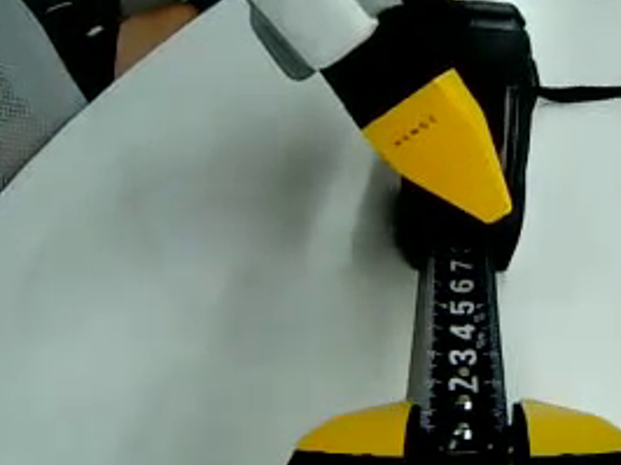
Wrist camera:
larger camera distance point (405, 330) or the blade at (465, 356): point (405, 330)
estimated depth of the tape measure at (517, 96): 140 millimeters
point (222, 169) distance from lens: 248 millimeters
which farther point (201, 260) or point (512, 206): point (201, 260)
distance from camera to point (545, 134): 227 millimeters
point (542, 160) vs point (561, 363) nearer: point (561, 363)
